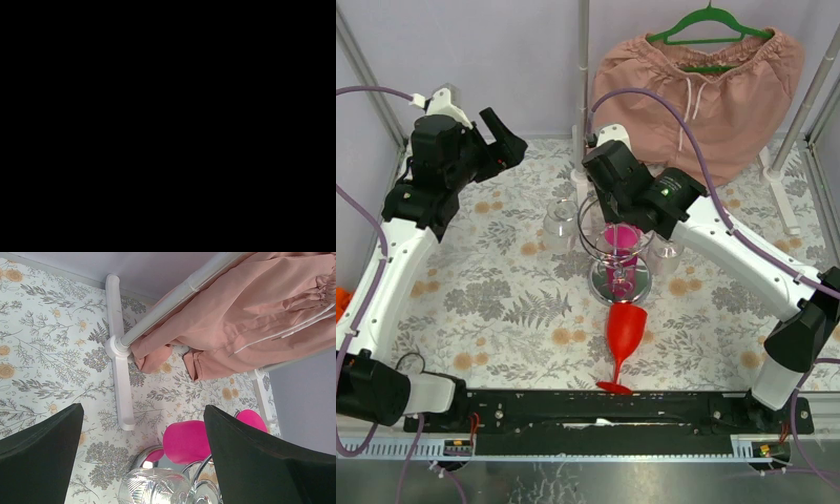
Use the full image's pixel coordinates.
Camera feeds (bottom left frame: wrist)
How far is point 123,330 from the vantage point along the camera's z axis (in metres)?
0.52

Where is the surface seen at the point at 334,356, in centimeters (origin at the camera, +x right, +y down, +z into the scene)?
(53.3, -6.8, 77.4)

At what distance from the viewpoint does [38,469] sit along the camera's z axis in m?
0.08

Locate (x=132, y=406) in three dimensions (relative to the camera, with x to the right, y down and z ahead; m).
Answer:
(-0.080, 0.063, 0.503)

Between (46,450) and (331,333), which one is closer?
(46,450)

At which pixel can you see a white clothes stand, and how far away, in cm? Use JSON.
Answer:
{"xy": [120, 357], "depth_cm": 49.2}

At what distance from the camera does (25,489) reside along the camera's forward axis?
0.07 meters

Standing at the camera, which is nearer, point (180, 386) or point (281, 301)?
point (281, 301)

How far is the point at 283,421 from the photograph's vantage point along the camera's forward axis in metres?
0.88

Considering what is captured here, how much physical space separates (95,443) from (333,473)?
434 millimetres

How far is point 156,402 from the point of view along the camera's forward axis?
54.2 centimetres

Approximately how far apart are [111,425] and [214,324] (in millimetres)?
281

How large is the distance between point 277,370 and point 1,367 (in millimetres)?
901

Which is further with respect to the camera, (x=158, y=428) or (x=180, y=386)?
(x=180, y=386)

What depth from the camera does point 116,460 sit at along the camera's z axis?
44.7cm

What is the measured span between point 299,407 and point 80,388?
762 millimetres

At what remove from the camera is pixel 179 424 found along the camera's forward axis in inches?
16.89

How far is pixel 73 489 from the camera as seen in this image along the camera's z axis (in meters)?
0.39
